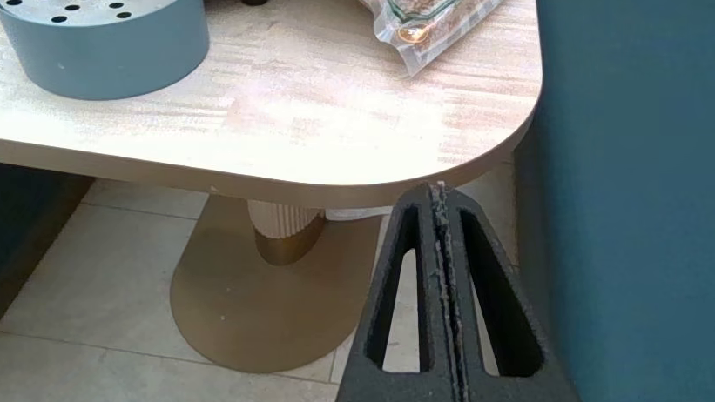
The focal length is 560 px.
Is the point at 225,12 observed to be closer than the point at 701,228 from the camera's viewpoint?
Yes

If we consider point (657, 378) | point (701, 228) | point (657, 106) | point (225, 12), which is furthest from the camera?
point (657, 106)

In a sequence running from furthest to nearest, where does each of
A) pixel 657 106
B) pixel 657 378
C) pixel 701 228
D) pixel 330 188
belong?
pixel 657 106
pixel 701 228
pixel 657 378
pixel 330 188

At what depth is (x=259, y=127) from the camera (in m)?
0.333

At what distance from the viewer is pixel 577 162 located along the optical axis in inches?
27.22

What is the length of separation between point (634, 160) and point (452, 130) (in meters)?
0.465

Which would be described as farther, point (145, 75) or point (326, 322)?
point (326, 322)

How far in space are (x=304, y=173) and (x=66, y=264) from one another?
94.7cm

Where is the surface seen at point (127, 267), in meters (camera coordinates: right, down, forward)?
(-0.435, 0.127, 1.079)

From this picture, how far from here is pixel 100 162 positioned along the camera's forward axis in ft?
1.050

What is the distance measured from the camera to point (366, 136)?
32.9 centimetres

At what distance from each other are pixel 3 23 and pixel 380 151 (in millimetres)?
226

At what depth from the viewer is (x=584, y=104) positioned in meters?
0.764

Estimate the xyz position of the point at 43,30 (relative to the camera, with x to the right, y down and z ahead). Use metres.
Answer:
(-0.169, -0.091, 0.313)

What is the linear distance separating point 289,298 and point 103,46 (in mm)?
746

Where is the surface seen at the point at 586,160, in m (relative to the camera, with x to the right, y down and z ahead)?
(0.288, -0.051, 0.693)

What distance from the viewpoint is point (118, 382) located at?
927 mm

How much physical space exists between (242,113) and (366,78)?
82mm

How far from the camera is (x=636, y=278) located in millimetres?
576

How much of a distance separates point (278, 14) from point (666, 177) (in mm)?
517

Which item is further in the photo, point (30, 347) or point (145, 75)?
point (30, 347)

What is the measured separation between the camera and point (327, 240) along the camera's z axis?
1091 mm

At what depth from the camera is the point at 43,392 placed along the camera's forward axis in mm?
920
